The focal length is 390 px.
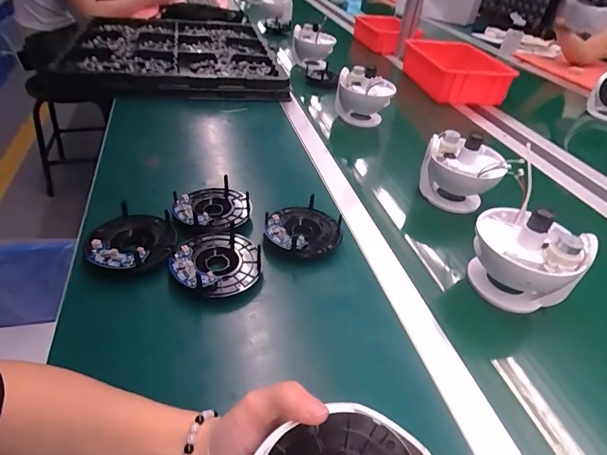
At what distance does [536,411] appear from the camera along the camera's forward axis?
0.371 meters

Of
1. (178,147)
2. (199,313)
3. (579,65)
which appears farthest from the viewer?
(579,65)

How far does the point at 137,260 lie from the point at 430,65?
0.863 meters

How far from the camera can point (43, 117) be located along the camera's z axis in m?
1.522

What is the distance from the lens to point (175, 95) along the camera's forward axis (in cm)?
82.5

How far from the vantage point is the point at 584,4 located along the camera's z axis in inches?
45.40

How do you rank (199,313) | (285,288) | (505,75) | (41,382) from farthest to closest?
1. (505,75)
2. (285,288)
3. (199,313)
4. (41,382)

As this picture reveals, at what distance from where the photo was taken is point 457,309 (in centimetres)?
54.4

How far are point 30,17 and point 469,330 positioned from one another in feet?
5.656

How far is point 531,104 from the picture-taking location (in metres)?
1.422

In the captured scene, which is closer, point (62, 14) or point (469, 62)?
point (469, 62)

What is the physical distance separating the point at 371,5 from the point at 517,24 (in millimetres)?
1338

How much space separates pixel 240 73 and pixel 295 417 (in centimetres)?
86.7

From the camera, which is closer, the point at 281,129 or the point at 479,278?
the point at 479,278

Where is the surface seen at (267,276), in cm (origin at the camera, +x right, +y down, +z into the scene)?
(-4.2, 5.8, 46.3)

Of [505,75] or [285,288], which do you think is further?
[505,75]

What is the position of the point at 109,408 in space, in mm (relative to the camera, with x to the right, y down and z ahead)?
(-133, 124, 267)

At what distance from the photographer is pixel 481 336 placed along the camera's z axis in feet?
1.677

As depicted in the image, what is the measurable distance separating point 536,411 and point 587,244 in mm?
187

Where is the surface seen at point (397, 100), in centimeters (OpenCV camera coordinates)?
(30.5, -41.3, 127.1)

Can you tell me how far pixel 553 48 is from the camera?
147.4cm

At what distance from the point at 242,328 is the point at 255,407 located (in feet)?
0.606

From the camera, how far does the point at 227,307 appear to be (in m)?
0.422
